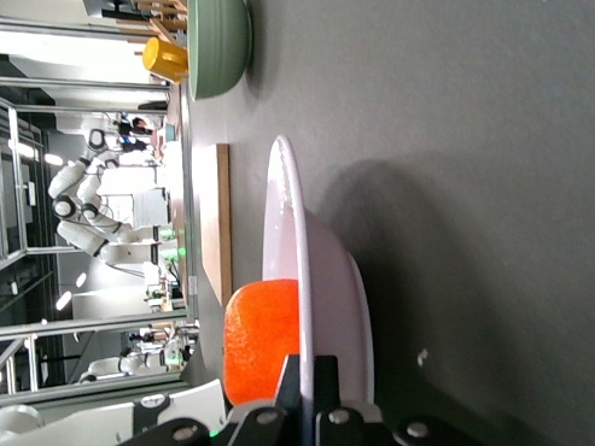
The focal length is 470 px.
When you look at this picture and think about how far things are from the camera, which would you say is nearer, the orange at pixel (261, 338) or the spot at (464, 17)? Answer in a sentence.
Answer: Comparing the orange at pixel (261, 338) and the spot at (464, 17), the smaller distance from the camera belongs to the spot at (464, 17).
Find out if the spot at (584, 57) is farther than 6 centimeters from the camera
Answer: yes
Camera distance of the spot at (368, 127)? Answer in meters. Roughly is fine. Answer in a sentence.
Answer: Measured from the camera, the spot at (368, 127) is 0.22 meters away.
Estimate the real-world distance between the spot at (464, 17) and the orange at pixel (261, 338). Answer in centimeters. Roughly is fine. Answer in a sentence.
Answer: The straight-line distance between the spot at (464, 17) and the orange at pixel (261, 338) is 15 centimeters.
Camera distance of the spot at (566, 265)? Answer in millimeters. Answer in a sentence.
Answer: From where the picture was taken, the spot at (566, 265) is about 112 millimeters away.
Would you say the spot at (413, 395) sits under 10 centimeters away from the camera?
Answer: no
